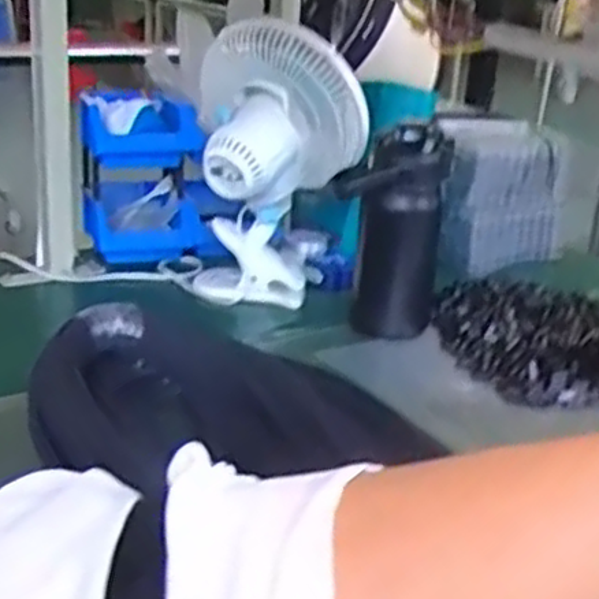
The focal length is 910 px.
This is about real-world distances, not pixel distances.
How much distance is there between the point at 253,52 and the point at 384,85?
24.8 centimetres

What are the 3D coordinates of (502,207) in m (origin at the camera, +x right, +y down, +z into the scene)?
(0.285, -0.130, 1.269)

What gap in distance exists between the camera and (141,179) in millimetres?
1244

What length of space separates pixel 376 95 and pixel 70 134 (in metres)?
0.42

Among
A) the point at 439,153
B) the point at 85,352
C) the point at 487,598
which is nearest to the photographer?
the point at 487,598

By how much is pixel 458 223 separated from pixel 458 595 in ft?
3.58

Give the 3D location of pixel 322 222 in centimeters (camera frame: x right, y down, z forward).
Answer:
(3.2, -11.0, 128.5)

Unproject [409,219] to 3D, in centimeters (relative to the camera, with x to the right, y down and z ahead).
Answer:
(12.4, -9.0, 101.9)

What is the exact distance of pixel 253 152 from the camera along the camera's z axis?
1.02 metres

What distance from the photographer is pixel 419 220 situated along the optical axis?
1024 millimetres

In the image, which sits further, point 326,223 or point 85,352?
point 326,223

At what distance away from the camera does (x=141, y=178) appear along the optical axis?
1237 millimetres

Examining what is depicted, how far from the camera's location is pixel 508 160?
1.25m

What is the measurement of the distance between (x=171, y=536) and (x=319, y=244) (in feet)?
3.39

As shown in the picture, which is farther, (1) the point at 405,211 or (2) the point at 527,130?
(2) the point at 527,130

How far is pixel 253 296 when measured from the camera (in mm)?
1141

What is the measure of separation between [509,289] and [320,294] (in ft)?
0.78

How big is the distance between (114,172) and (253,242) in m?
0.22

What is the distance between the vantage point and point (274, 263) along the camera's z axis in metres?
1.15

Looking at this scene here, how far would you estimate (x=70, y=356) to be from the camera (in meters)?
0.78

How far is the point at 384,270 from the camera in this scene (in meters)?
1.04

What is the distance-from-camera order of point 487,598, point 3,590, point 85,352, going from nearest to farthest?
point 487,598, point 3,590, point 85,352

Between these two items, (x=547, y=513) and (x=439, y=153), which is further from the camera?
(x=439, y=153)
